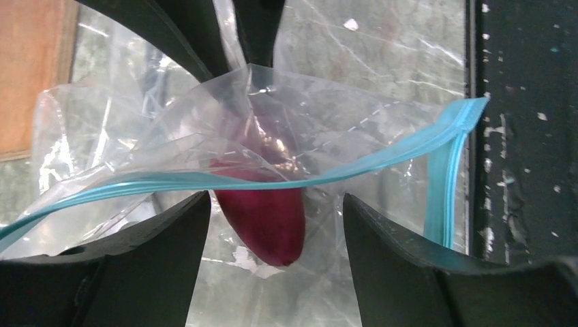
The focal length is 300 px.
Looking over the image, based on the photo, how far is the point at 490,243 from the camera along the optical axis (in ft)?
0.519

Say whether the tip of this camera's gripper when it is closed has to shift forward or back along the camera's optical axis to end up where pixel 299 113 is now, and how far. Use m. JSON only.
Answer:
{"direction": "forward", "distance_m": 0.048}

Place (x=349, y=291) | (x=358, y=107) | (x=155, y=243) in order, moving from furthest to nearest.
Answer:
(x=358, y=107)
(x=349, y=291)
(x=155, y=243)

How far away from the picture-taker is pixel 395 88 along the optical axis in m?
0.190

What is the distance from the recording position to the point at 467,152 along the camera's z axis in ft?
0.564

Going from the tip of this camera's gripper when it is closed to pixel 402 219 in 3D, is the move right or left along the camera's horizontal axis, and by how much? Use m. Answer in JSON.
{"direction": "right", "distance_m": 0.073}

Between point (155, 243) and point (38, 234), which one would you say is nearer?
point (155, 243)

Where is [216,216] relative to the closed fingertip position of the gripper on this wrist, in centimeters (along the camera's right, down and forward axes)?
(-4.2, 1.7, 4.9)

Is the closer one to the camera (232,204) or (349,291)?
(232,204)

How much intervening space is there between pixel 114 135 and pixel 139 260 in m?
0.191

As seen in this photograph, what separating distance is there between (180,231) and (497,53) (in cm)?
20.5

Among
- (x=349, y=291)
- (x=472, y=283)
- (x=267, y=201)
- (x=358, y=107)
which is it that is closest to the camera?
(x=472, y=283)

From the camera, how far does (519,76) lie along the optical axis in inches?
6.80

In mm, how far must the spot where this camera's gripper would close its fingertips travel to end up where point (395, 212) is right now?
74

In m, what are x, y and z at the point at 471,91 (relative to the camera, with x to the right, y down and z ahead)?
(0.112, -0.045, 0.179)

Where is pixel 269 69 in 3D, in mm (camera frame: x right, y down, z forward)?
(-8, -42, 128)

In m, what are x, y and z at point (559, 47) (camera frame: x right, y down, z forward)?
(0.159, -0.069, 0.171)

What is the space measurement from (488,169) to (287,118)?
12.3 centimetres

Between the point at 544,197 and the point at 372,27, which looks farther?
the point at 372,27

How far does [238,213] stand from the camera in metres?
0.148

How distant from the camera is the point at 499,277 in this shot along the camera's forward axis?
0.042m

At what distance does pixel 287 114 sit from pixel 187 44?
10.0cm

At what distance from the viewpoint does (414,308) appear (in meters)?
0.065

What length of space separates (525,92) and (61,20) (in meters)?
0.363

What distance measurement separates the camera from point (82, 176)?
0.231m

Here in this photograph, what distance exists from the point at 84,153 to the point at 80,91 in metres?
0.059

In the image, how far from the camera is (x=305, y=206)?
186 mm
